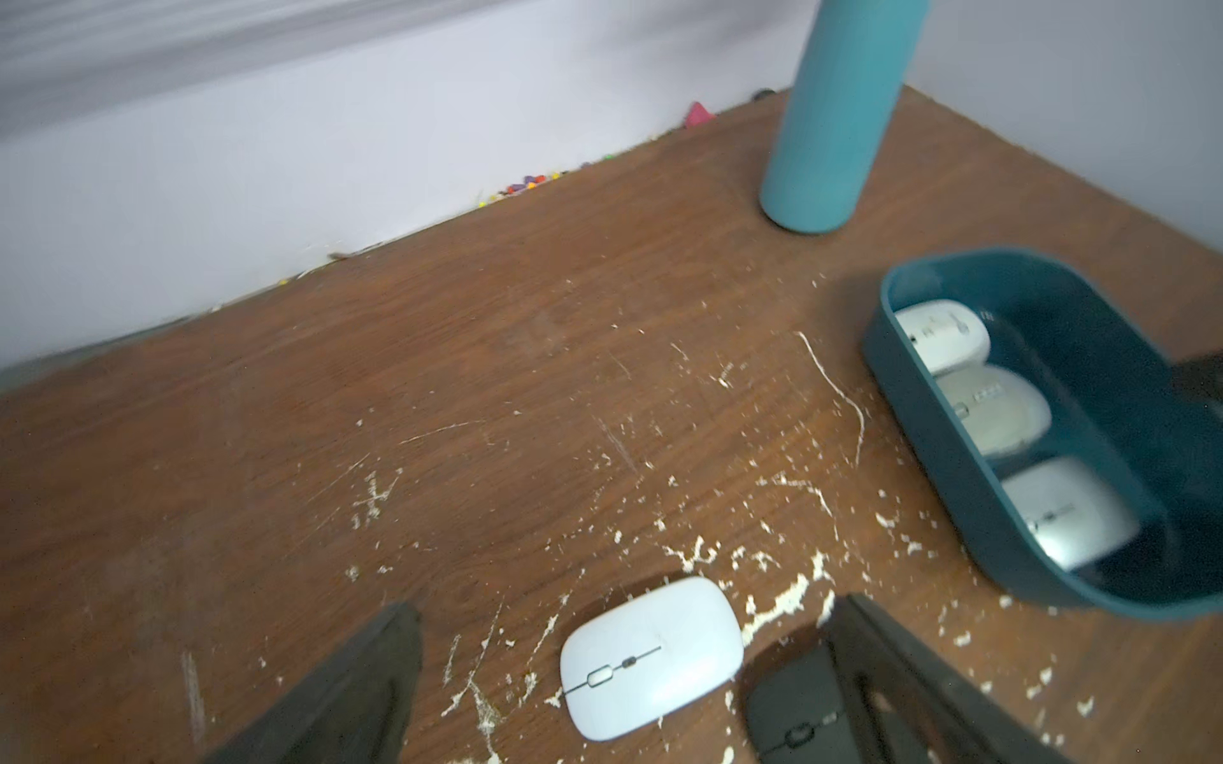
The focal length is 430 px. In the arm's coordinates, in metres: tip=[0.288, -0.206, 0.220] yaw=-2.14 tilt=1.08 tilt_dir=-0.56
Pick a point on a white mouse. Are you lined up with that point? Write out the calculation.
White mouse: pixel (643, 659)
Spot straight below the gripper: (622, 668)
Gap right in the picture: about 0.012 m
Gap up in the picture: about 0.004 m
Picture right, in the arm's axes = (cos(yaw), sin(yaw)) = (cos(-2.14), sin(-2.14)) = (-0.539, -0.842)
Picture up, in the arm's axes = (-sin(yaw), cos(yaw)) = (0.842, -0.539)
Move = gap right * picture right + gap up * picture up = 0.012 * (-0.539, -0.842) + 0.004 * (0.842, -0.539) = (-0.003, -0.012) m
Target = tip + move = (0.288, -0.206) + (-0.003, -0.012) = (0.285, -0.218) m
Distance to move = sqrt((-0.003)^2 + (-0.012)^2) = 0.012 m
Lined up (within 0.02 m)? 0.012 < 0.02, so yes
